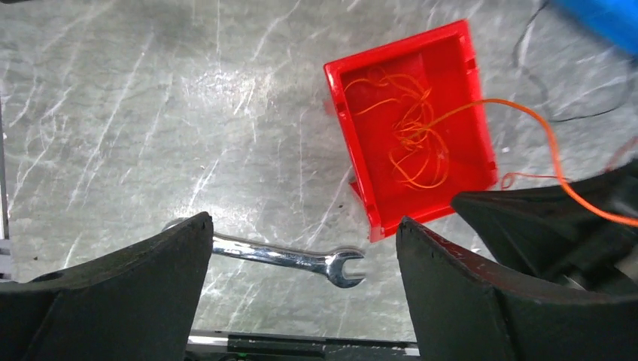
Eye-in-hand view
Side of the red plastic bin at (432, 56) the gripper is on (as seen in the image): left
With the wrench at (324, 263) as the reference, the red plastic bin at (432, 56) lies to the right in the picture.
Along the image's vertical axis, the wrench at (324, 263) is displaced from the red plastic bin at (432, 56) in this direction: down.
